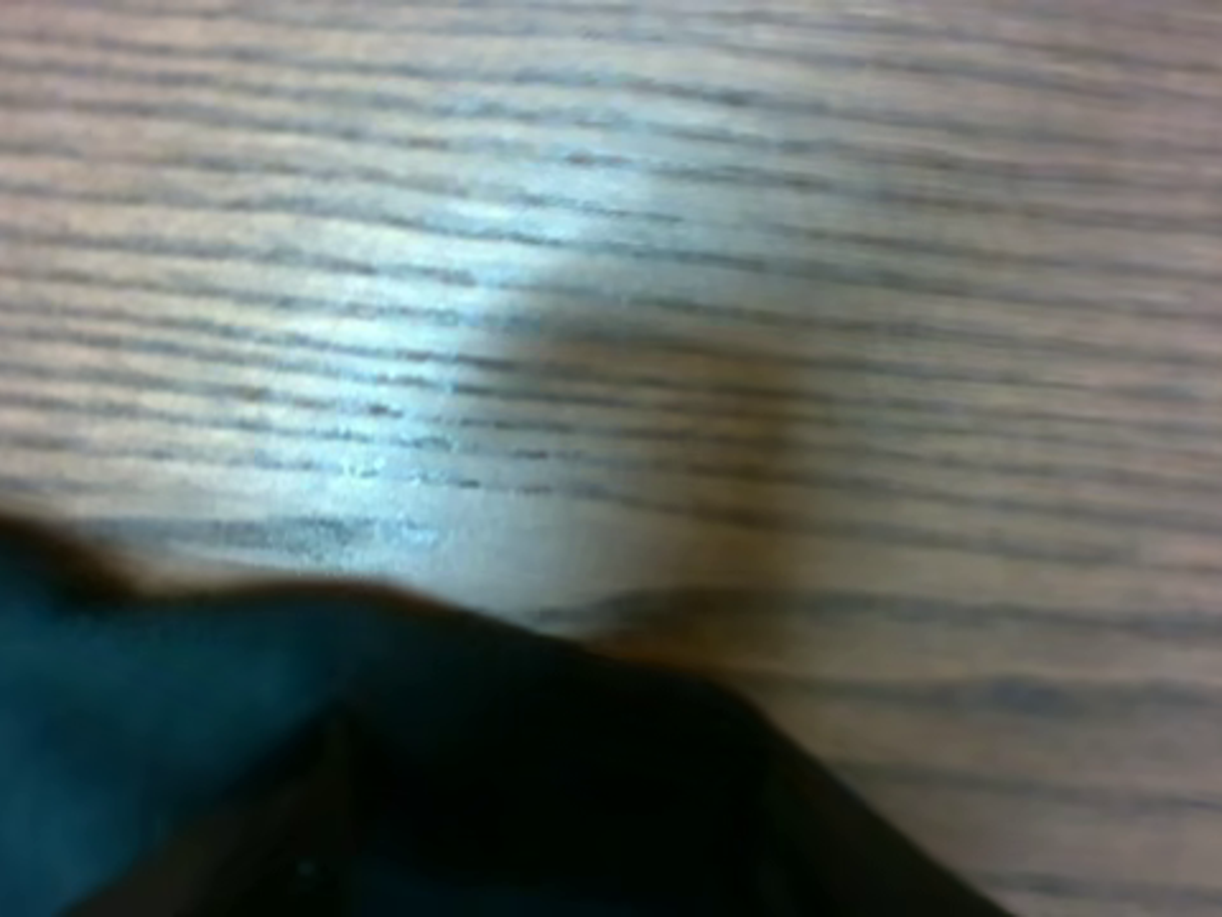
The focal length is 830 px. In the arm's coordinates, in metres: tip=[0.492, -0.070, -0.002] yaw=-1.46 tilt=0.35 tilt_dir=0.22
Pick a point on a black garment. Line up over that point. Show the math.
Black garment: at (16, 750)
Going straight down, the gripper lands at: (531, 757)
Gap right in the image: about -0.061 m
Gap up in the image: about 0.000 m
Image right, in the arm's axes = (cos(yaw), sin(yaw)) = (cos(-1.46), sin(-1.46)) = (0.111, -0.994)
Image up, in the arm's axes = (-sin(yaw), cos(yaw)) = (0.994, 0.111)
Move = gap right * image right + gap up * image up = -0.061 * (0.111, -0.994) + 0.000 * (0.994, 0.111) = (-0.007, 0.061) m
Target = tip + move = (0.492, -0.070) + (-0.007, 0.061) = (0.485, -0.009) m
Distance to move = sqrt((-0.007)^2 + 0.061^2) = 0.061 m
Lined up before the move (within 0.02 m)? 0.061 >= 0.02, so no
